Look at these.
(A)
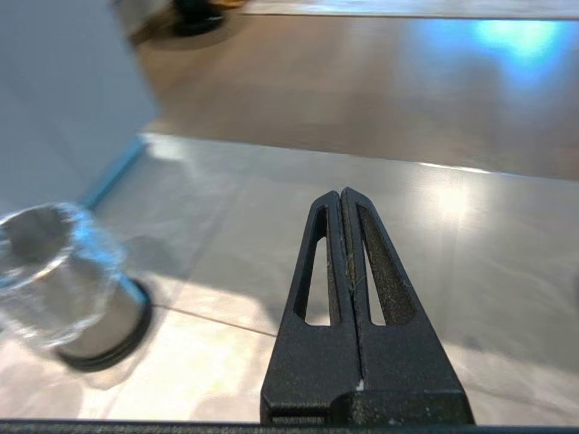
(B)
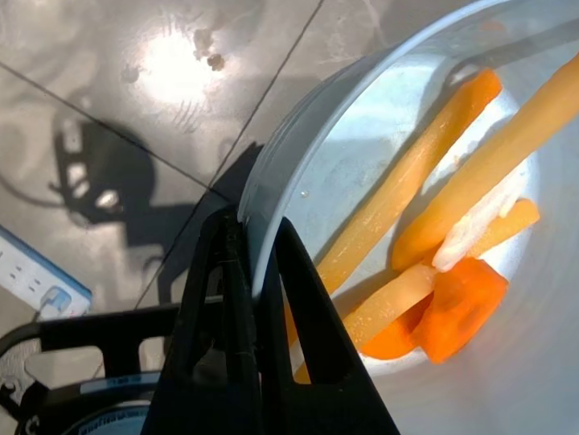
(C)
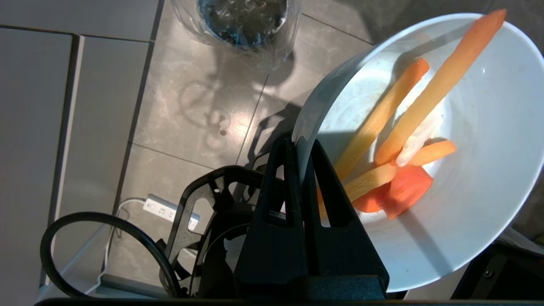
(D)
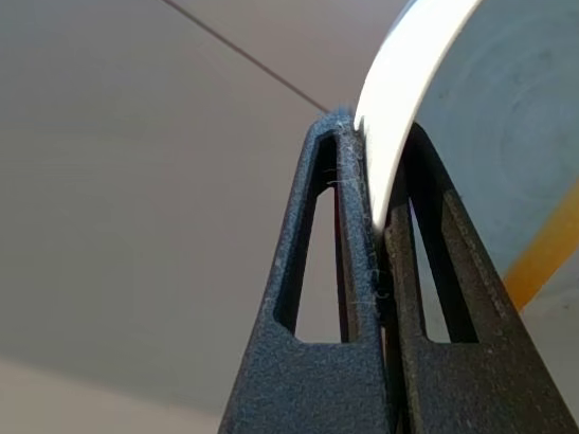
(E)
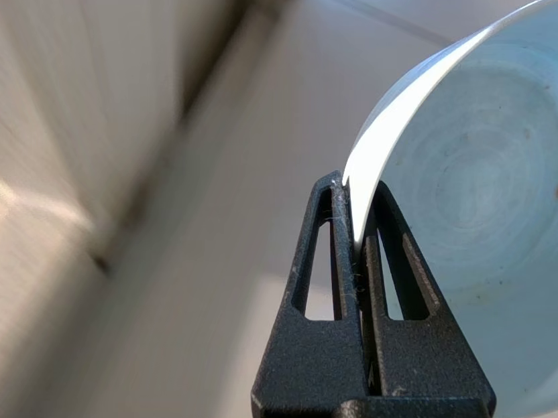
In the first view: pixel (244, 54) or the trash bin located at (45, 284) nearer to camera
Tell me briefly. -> The trash bin located at (45, 284) is closer to the camera.
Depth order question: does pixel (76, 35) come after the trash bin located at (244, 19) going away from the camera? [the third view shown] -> No
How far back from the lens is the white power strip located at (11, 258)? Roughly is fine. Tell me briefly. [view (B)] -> That's 620 mm.
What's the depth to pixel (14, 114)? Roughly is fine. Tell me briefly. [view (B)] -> That's 615 mm.
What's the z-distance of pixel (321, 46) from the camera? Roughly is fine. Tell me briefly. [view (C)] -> That's 891 mm.
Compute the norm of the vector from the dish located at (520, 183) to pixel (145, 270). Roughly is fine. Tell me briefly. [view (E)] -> Approximately 174 mm.
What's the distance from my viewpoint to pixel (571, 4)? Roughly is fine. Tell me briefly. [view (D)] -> The depth is 157 mm.
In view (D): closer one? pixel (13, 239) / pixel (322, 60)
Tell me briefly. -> Pixel (13, 239) is nearer.
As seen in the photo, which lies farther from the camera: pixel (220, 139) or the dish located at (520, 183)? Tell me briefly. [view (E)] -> Pixel (220, 139), I'd say.
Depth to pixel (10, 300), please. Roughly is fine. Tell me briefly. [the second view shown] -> It's roughly 649 mm from the lens.
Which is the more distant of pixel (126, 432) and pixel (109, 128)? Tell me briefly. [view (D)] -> Pixel (109, 128).
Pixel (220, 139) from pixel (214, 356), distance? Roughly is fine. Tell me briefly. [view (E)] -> Around 127 mm.
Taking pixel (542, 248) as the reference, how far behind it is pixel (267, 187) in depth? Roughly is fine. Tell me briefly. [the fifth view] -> Just about 91 mm.
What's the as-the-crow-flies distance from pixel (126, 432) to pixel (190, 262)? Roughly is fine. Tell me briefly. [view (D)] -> Just about 84 mm.
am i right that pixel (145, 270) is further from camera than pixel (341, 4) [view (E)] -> No
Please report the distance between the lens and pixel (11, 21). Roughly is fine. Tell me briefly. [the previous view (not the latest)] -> About 312 mm.
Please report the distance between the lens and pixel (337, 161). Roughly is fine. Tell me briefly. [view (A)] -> Looks like 1116 mm.
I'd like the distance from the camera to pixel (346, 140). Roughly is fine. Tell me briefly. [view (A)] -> That's 1171 mm.
